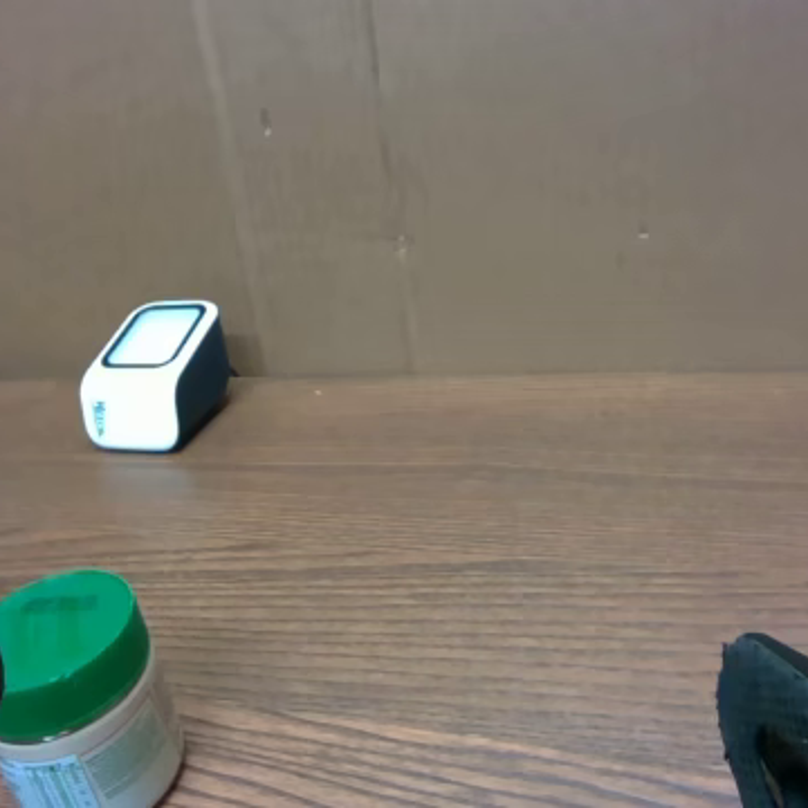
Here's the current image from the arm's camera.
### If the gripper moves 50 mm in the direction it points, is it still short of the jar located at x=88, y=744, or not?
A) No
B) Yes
B

